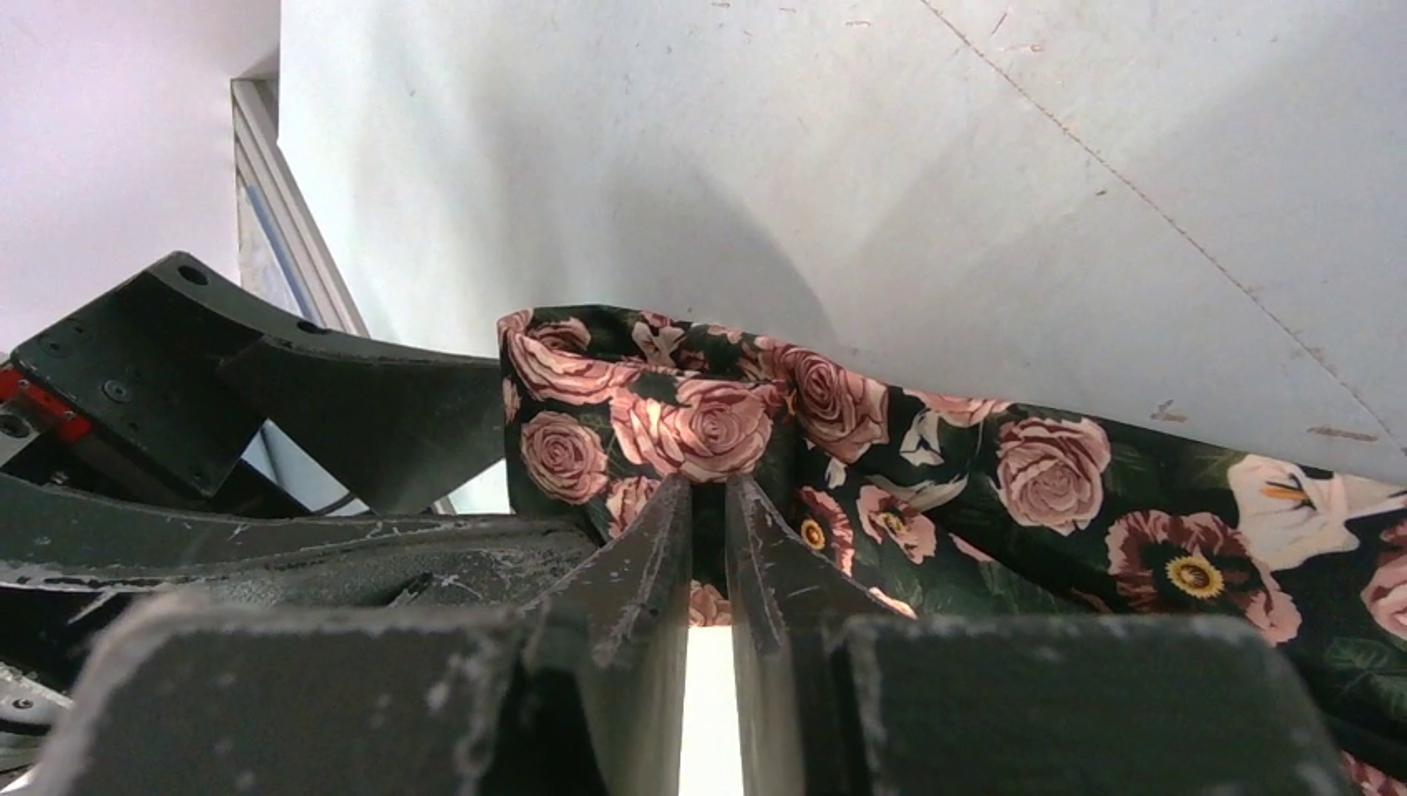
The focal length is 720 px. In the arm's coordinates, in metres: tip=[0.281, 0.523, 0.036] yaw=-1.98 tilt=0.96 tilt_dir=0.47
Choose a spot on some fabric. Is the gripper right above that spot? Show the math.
Fabric: at (989, 506)
Going straight down, the gripper lands at: (706, 484)
Gap right in the image ≈ 0.051 m
Gap up in the image ≈ 0.007 m (measured parallel to the ground, though from here the point appears below the landing spot)
Image right, in the arm's axes = (cos(yaw), sin(yaw)) = (cos(-1.98), sin(-1.98)) = (-0.398, -0.917)
Image up, in the arm's axes = (-sin(yaw), cos(yaw)) = (0.917, -0.398)
Move = gap right * image right + gap up * image up = 0.051 * (-0.398, -0.917) + 0.007 * (0.917, -0.398) = (-0.014, -0.050) m
Goal = tip + move = (0.281, 0.523) + (-0.014, -0.050) = (0.267, 0.473) m
Distance to move = sqrt((-0.014)^2 + (-0.050)^2) = 0.052 m
Lined up (within 0.02 m)? 0.052 >= 0.02, so no
